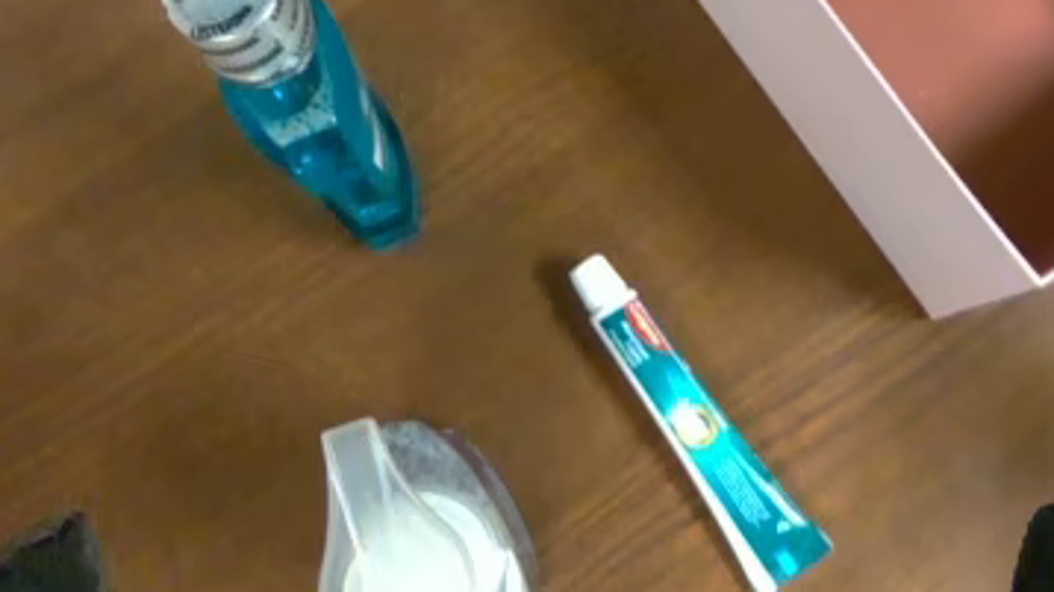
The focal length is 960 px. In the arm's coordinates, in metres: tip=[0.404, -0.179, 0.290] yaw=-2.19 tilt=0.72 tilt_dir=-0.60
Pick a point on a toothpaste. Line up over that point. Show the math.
Toothpaste: pixel (778, 543)
Spot straight below the gripper: (584, 498)
Gap right in the image ≈ 0.075 m
Gap up in the image ≈ -0.017 m
Image right, in the arm's axes = (cos(yaw), sin(yaw)) = (cos(-2.19), sin(-2.19)) = (-0.580, -0.814)
Image up, in the arm's axes = (-sin(yaw), cos(yaw)) = (0.814, -0.580)
Move = gap right * image right + gap up * image up = 0.075 * (-0.580, -0.814) + (-0.017) * (0.814, -0.580) = (-0.057, -0.051) m
Goal = tip + move = (0.404, -0.179) + (-0.057, -0.051) = (0.347, -0.230) m
Length of the move = sqrt((-0.057)^2 + (-0.051)^2) = 0.076 m
Lined up before the move (within 0.02 m)? 0.076 >= 0.02, so no
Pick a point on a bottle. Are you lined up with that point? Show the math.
Bottle: pixel (248, 10)
Spot straight below the gripper: (584, 498)
Gap right in the image ≈ -0.083 m
Gap up in the image ≈ 0.120 m
Image right, in the arm's axes = (cos(yaw), sin(yaw)) = (cos(-2.19), sin(-2.19)) = (-0.580, -0.814)
Image up, in the arm's axes = (-sin(yaw), cos(yaw)) = (0.814, -0.580)
Move = gap right * image right + gap up * image up = -0.083 * (-0.580, -0.814) + 0.120 * (0.814, -0.580) = (0.146, -0.002) m
Goal = tip + move = (0.404, -0.179) + (0.146, -0.002) = (0.550, -0.181) m
Length of the move = sqrt(0.146^2 + (-0.002)^2) = 0.146 m
Lined up (within 0.02 m)? 0.146 >= 0.02, so no
